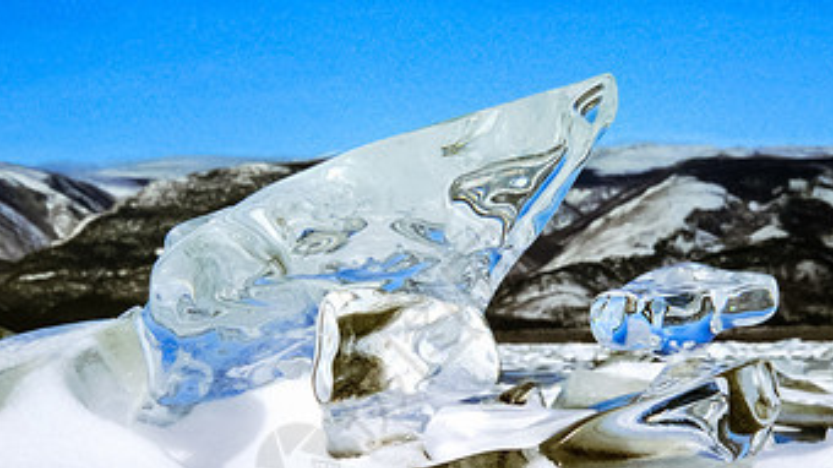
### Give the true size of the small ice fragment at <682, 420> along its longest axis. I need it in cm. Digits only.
29

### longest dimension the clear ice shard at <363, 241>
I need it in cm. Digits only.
67

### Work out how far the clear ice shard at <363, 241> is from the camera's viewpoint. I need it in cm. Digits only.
202

